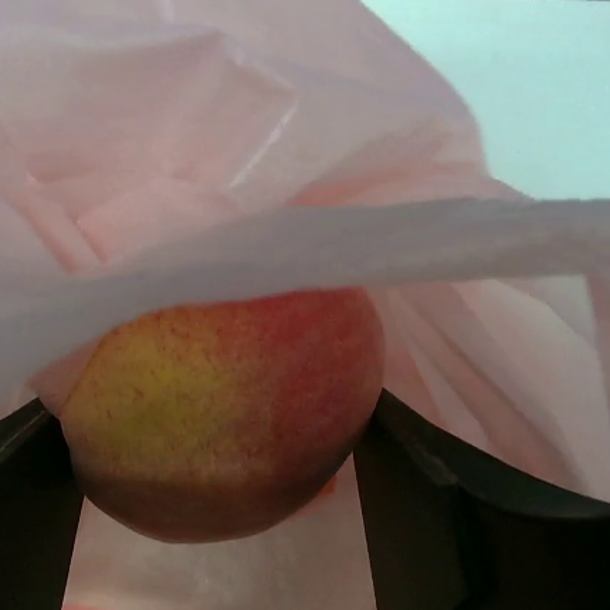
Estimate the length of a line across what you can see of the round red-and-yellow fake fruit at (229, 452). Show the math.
Physical span ≈ 4.2 cm
Endpoints: (212, 305), (239, 536)
Span in pixels = √((239 − 212)² + (536 − 305)²) = 233 px
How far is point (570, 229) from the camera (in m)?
0.197
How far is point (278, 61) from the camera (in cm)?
20.2
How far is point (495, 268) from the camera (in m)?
0.199
